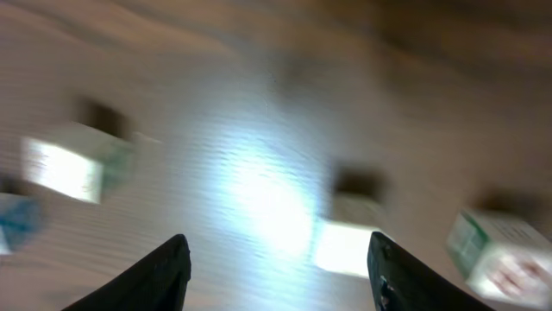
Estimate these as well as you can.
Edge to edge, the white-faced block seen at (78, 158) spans 4.1 centimetres.
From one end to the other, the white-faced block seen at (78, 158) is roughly 7.2 centimetres.
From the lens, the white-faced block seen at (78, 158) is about 14.5 centimetres away.
